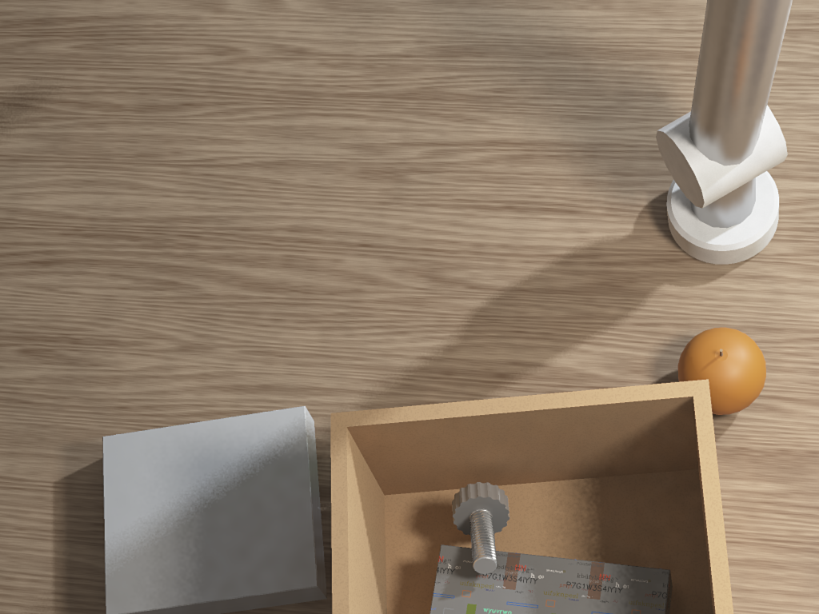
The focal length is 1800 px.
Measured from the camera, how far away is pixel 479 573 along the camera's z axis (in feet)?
4.87

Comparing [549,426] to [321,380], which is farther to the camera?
[321,380]

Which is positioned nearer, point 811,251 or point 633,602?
point 633,602

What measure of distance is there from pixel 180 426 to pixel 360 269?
0.746 ft

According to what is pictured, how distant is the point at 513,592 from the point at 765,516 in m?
0.23

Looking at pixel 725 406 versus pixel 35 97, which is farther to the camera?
pixel 35 97

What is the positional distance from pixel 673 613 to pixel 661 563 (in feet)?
0.15

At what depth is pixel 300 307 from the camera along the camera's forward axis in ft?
5.50

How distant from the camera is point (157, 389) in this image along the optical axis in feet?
5.47

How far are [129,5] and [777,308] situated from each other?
0.74 m

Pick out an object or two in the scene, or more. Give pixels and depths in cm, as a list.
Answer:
- box (213, 516): 156.2 cm

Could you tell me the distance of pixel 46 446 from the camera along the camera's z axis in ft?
5.45

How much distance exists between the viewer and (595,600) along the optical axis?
4.789 feet

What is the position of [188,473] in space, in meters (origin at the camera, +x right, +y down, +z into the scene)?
(-0.195, 0.147, 1.583)

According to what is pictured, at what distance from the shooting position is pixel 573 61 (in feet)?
5.71

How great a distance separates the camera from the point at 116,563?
155.9 cm

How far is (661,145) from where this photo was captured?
5.051 ft

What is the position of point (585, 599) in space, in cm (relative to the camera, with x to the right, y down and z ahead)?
(14.3, 23.7, 146.1)
